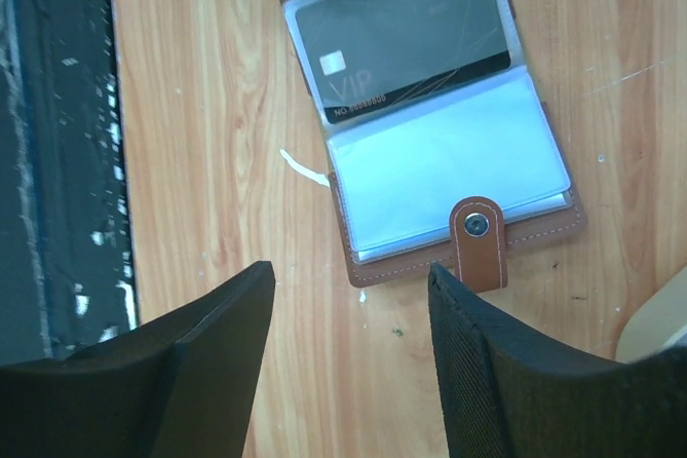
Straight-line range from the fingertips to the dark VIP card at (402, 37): 0.110 m.
